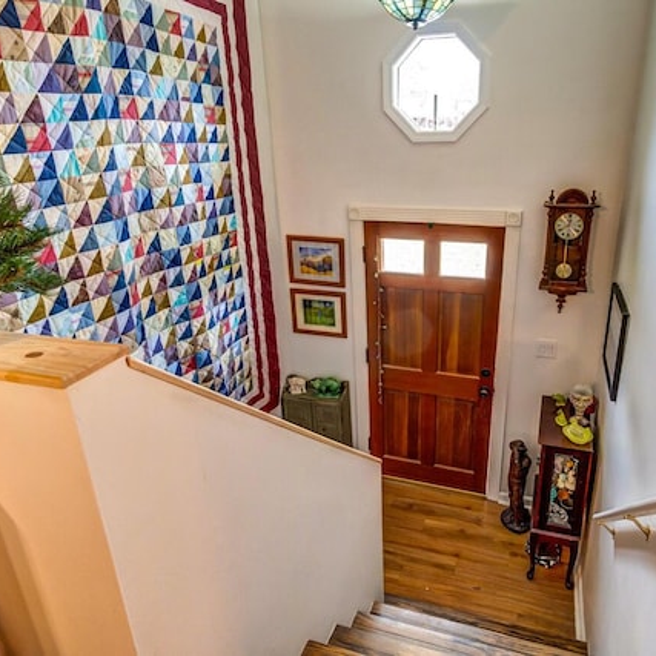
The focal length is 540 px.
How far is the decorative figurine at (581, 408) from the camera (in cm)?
339.1
